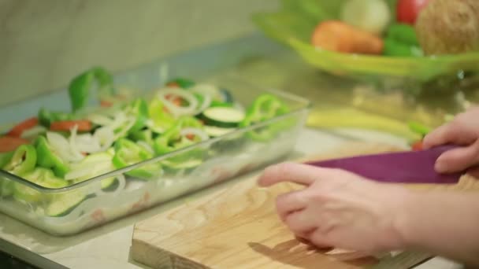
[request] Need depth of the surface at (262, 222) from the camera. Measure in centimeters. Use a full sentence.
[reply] In camera coordinates, the surface at (262, 222) has a depth of 148.5 cm.
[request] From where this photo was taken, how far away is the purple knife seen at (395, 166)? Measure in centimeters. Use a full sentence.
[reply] The purple knife seen at (395, 166) has a depth from the camera of 155.0 cm.
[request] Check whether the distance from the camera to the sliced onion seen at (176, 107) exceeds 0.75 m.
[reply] Yes.
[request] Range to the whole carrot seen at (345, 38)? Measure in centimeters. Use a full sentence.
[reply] The z-distance from the camera to the whole carrot seen at (345, 38) is 190.6 cm.
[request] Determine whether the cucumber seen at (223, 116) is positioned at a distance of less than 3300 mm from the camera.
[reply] Yes.
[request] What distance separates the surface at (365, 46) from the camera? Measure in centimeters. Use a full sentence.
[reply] In this image, the depth of the surface at (365, 46) is roughly 192.4 cm.
